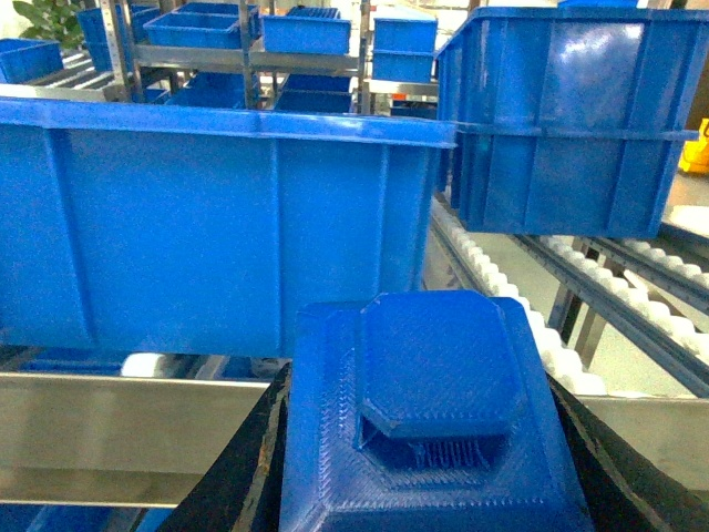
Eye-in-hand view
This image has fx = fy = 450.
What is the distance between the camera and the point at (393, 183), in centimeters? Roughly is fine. 28 cm
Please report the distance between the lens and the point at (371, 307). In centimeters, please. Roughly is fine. 8 cm
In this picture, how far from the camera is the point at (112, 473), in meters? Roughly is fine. 0.28 m
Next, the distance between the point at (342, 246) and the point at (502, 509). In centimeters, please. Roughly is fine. 24 cm
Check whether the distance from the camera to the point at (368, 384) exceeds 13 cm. no
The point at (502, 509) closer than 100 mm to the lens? yes
